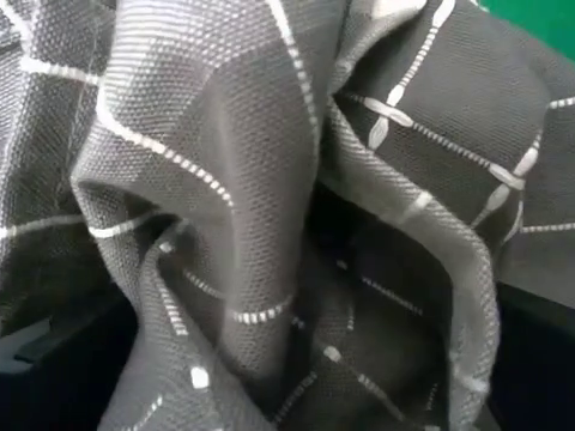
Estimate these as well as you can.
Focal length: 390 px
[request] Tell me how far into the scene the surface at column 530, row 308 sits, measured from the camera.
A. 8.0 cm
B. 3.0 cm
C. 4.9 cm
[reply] A.
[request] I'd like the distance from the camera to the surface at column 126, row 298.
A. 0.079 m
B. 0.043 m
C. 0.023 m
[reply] A.
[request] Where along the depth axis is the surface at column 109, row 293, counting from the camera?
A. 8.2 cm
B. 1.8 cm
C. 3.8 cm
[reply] A.
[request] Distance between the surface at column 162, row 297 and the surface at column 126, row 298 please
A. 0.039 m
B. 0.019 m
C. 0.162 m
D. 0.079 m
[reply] B.
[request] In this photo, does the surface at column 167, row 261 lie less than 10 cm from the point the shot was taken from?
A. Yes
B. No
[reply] A.
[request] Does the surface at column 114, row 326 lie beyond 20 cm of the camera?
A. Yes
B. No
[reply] B.
